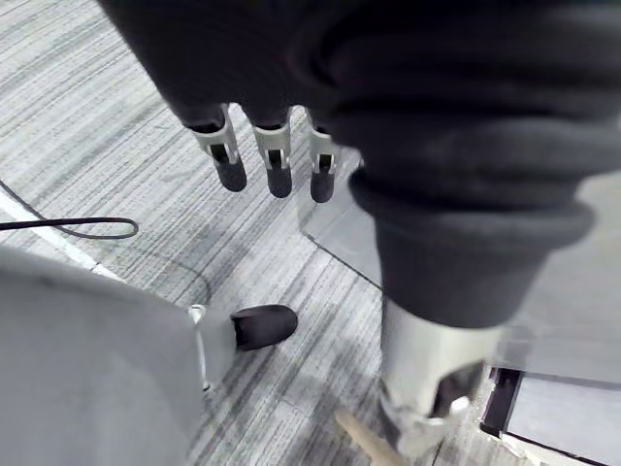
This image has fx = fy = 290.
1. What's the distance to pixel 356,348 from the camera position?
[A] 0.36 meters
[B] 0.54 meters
B
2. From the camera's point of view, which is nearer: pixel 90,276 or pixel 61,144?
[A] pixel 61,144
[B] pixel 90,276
B
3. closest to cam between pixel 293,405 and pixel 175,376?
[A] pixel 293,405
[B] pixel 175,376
B
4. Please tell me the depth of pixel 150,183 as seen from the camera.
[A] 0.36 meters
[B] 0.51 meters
B
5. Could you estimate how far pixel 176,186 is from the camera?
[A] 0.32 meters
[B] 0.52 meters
B
